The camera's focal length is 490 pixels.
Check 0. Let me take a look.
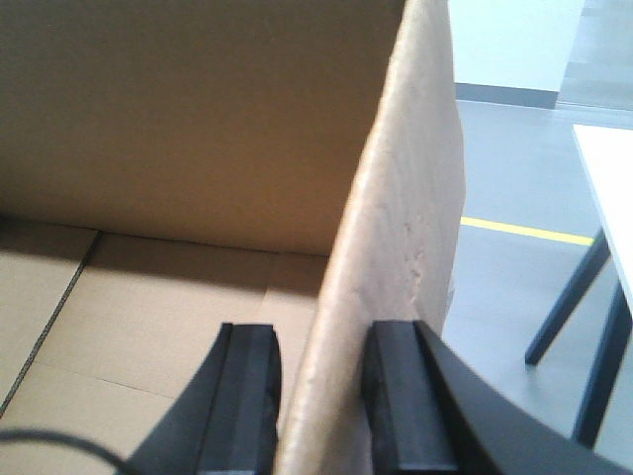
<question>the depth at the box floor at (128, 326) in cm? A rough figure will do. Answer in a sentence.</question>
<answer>I'd estimate 36 cm.</answer>
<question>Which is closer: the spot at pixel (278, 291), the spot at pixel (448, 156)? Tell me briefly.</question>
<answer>The spot at pixel (448, 156).</answer>
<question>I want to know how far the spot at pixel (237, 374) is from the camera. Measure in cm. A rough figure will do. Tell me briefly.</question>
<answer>Estimated at 9 cm.</answer>
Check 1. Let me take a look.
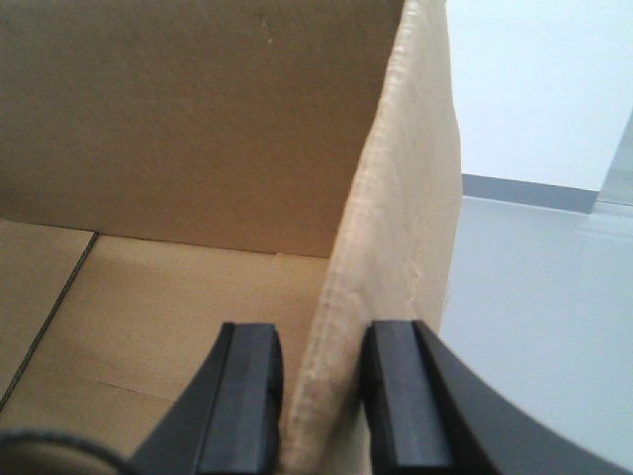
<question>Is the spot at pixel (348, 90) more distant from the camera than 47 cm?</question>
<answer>no</answer>
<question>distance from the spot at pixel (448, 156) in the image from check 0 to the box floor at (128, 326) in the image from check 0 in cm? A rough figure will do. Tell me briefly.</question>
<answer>About 27 cm.</answer>
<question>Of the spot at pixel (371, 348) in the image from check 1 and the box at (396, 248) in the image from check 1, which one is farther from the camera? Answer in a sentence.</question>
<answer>The box at (396, 248) in the image from check 1 lies farther out.</answer>
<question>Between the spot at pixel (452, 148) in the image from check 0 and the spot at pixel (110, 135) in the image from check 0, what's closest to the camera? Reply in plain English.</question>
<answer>Going with the spot at pixel (452, 148) in the image from check 0.</answer>
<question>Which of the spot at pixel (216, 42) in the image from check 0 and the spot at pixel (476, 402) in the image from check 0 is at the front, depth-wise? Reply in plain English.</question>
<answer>Going with the spot at pixel (476, 402) in the image from check 0.</answer>
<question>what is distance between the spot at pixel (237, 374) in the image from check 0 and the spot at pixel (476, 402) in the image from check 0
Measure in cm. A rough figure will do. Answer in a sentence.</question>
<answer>The distance is about 4 cm.</answer>
